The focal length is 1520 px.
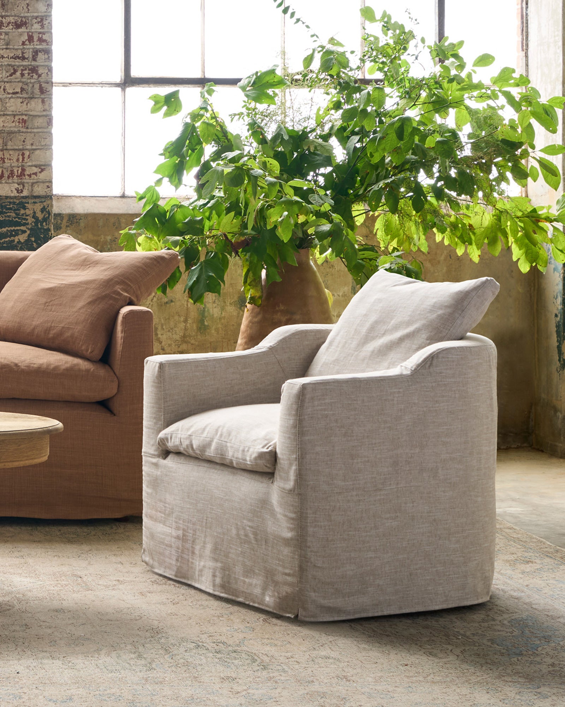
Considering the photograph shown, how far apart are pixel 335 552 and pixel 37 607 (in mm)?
745

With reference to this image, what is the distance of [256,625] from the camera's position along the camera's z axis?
11.4 feet

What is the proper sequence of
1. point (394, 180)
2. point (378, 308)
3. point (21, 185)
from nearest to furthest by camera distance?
point (378, 308), point (394, 180), point (21, 185)

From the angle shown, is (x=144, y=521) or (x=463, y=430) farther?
(x=144, y=521)

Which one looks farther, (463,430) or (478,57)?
(478,57)

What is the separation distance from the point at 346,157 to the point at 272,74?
0.46m

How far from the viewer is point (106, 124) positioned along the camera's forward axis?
812 cm

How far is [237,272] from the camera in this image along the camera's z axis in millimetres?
7931

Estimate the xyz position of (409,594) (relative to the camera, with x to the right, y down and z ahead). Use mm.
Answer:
(296, 561, 3546)

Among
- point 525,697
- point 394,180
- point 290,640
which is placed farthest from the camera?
point 394,180

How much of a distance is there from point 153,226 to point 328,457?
2.63 meters

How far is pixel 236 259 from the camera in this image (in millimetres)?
7839

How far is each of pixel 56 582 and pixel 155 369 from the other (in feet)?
2.09

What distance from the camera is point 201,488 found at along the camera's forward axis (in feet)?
12.8

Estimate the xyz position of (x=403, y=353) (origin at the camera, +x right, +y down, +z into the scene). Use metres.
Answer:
(0.31, 0.00, 3.89)

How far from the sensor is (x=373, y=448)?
11.3 ft

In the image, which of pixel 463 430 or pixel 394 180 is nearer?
pixel 463 430

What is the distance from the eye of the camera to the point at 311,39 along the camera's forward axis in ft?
26.4

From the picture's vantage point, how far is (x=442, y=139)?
17.7 ft

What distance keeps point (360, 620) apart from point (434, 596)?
20 cm

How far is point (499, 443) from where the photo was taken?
322 inches

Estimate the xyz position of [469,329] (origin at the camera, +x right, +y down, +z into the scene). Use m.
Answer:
(0.46, -0.06, 3.75)

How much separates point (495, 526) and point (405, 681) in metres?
1.49
